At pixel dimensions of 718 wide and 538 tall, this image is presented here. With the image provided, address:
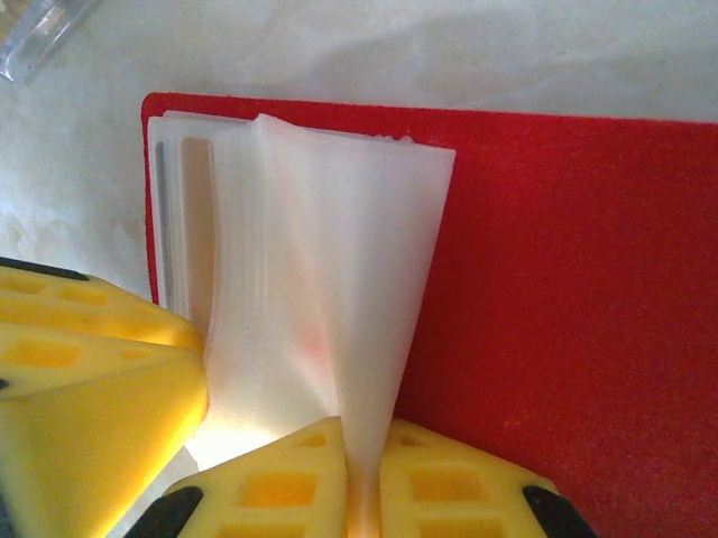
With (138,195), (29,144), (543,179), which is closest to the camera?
(543,179)

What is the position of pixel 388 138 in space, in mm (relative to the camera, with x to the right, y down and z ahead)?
(5, -25, 80)

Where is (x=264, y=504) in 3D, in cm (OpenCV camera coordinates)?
(-1.5, 3.6, 6.9)

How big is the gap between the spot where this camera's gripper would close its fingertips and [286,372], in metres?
0.022

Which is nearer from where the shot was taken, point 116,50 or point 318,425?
point 318,425

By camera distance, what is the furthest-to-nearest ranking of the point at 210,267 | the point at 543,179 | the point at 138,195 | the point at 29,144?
1. the point at 29,144
2. the point at 138,195
3. the point at 210,267
4. the point at 543,179

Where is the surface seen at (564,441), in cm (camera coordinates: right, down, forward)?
(3.3, 2.7, 7.0)

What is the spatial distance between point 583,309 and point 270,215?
6.1 cm

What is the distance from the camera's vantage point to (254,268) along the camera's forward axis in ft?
0.318

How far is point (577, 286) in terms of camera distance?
6.5cm

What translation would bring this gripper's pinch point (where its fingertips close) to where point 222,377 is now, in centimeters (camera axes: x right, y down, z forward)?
(-3.4, -1.0, 1.4)

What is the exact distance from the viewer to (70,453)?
0.067 metres

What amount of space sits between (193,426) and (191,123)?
0.072m

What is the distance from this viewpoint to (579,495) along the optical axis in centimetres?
7.2

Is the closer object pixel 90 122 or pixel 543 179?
pixel 543 179

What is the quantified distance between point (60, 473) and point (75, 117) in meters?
0.125

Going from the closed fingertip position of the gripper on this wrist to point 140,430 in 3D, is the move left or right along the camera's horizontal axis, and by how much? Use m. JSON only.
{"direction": "left", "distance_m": 0.040}

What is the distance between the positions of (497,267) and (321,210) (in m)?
0.033

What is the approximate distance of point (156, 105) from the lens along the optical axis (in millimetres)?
119

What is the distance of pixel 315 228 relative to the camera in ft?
0.273

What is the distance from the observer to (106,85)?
5.20 inches

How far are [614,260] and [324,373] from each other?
5.5 centimetres

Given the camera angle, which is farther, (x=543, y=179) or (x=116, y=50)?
(x=116, y=50)

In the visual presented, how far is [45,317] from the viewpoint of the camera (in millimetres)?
91

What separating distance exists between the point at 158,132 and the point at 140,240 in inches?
1.51

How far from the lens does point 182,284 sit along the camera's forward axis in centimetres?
11.8

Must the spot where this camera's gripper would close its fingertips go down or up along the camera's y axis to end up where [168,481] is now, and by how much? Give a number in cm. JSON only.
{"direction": "down", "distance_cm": 4.3}
